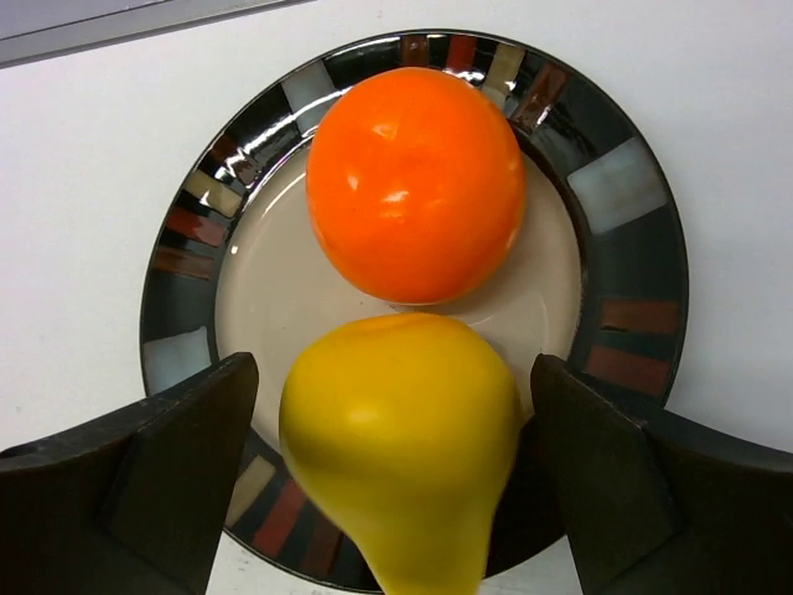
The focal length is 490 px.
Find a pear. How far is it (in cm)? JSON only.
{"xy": [397, 434], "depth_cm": 12.0}
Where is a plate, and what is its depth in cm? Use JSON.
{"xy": [620, 186], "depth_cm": 16.8}
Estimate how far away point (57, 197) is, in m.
0.30
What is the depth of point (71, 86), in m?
0.33
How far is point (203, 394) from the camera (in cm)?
11.0
